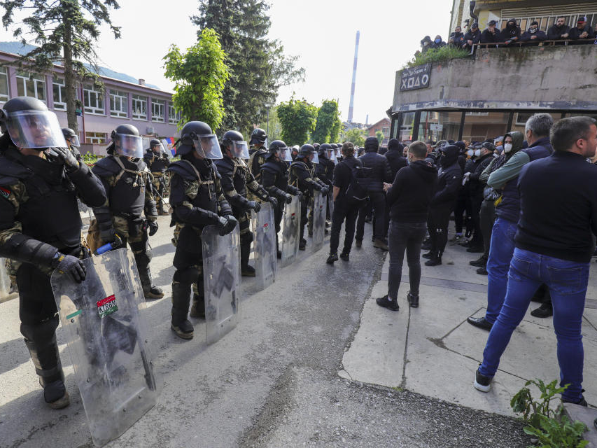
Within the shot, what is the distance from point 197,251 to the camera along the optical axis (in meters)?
3.49

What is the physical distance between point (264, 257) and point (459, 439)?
117 inches

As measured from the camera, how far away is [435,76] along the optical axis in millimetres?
14362

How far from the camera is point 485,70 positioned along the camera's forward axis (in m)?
13.6

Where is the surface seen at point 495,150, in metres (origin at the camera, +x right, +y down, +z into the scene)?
(3.50, -1.31, 6.62)

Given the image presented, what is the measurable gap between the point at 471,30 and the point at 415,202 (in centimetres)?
1338

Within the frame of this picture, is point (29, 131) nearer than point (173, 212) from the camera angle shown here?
Yes

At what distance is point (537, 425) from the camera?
2414 millimetres

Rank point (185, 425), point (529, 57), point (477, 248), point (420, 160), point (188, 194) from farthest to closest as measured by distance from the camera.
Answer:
point (529, 57)
point (477, 248)
point (420, 160)
point (188, 194)
point (185, 425)

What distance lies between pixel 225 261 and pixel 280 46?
3624 cm

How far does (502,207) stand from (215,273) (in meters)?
2.96

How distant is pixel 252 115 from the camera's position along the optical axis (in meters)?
31.3

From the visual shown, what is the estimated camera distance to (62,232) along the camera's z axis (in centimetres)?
243

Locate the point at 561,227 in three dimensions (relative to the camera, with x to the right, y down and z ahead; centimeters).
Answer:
(173, 2, 246)

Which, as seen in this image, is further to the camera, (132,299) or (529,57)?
(529,57)

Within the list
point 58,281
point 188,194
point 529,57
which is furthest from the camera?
point 529,57

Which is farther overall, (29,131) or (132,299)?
(132,299)

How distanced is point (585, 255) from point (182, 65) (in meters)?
11.6

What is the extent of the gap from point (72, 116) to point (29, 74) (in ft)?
18.6

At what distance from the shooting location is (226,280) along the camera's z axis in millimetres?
3558

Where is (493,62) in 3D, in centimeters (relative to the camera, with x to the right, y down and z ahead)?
(703, -584, 1348)

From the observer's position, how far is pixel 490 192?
4679 millimetres

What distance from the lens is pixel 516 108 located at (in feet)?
44.5
